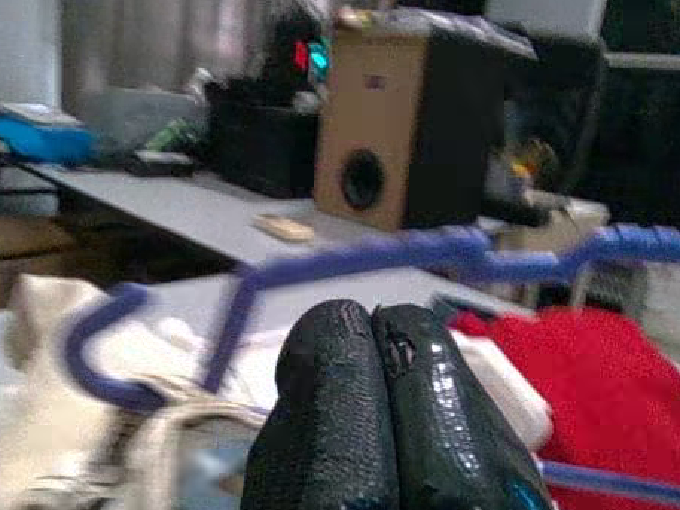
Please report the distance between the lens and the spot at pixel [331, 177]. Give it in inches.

I'd say 42.3 in.

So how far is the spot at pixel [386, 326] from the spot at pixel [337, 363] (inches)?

It comes to 0.6 in.

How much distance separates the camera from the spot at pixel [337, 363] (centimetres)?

I'd say 7.3 cm.

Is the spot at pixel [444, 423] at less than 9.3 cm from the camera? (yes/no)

yes

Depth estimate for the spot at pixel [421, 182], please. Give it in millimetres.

Roughly 993 mm.

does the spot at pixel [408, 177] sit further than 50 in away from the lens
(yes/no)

no

